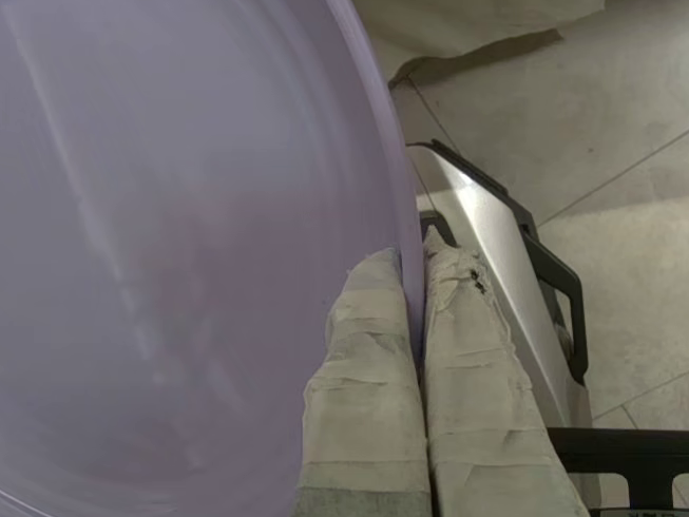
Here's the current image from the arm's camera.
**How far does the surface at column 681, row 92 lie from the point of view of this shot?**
Along the camera's viewing axis, the surface at column 681, row 92 is 101.4 centimeters out.

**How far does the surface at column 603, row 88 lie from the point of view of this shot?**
Along the camera's viewing axis, the surface at column 603, row 88 is 104.9 centimeters out.

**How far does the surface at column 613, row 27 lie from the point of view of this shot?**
Along the camera's viewing axis, the surface at column 613, row 27 is 102.8 centimeters out.

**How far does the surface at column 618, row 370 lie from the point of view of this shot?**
Along the camera's viewing axis, the surface at column 618, row 370 is 112.2 centimeters out.

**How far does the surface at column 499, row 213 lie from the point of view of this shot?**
Along the camera's viewing axis, the surface at column 499, row 213 is 90.3 centimeters out.

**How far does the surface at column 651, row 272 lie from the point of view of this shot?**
Along the camera's viewing axis, the surface at column 651, row 272 is 107.4 centimeters out.

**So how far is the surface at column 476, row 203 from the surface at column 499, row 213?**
The vector from the surface at column 476, row 203 to the surface at column 499, row 213 has a length of 3.4 centimeters.

